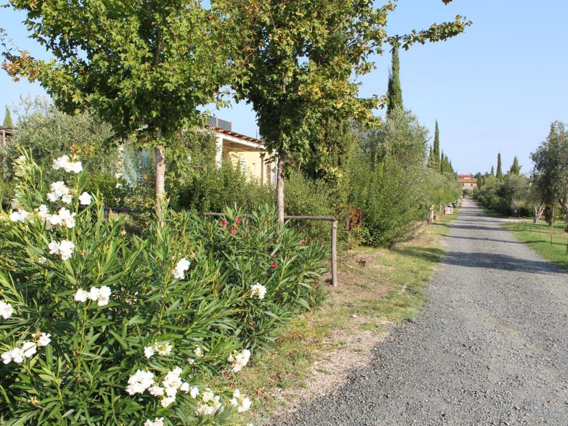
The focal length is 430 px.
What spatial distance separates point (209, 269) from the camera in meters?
2.76

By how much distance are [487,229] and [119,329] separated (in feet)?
91.6

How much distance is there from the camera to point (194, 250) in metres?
3.58

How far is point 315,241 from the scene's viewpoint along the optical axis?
18.1 ft

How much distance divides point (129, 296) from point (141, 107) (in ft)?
9.95

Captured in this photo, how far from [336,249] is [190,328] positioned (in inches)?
284

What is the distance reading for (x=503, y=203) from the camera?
175 ft

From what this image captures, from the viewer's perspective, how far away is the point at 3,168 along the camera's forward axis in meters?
16.0

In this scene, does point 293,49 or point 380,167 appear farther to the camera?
point 380,167

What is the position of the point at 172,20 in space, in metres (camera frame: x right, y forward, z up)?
(-1.20, 4.68, 2.07)

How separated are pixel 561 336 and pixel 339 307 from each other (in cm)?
296

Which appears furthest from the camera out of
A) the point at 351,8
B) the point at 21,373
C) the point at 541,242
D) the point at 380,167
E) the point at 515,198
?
the point at 515,198

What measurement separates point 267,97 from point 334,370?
369cm

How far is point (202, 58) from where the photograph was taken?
4792mm

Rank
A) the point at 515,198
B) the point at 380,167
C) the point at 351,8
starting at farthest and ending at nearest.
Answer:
the point at 515,198, the point at 380,167, the point at 351,8

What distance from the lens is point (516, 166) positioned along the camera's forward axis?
75.2 meters

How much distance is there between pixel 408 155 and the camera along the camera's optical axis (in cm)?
2063

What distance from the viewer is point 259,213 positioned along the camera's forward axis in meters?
4.53

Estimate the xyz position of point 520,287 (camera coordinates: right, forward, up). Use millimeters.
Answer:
(4921, 9039, -1557)

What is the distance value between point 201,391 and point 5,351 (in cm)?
102

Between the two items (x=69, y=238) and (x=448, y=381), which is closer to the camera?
(x=69, y=238)

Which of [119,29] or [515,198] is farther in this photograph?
[515,198]

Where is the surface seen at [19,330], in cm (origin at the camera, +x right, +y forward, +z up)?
(-131, 215, -58)
